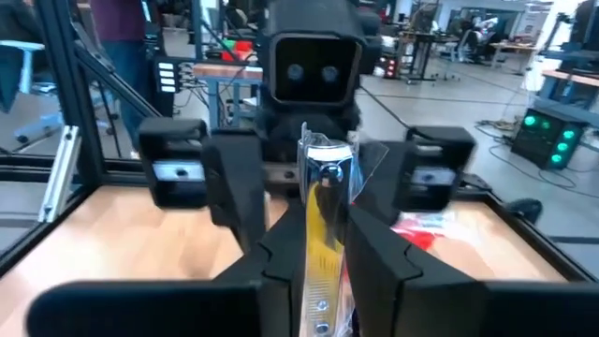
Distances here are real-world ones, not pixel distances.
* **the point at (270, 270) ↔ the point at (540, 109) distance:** 382 cm
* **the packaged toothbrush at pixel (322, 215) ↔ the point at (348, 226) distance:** 1 cm
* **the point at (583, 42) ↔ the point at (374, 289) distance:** 452 cm
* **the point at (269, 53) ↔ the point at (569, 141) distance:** 367 cm
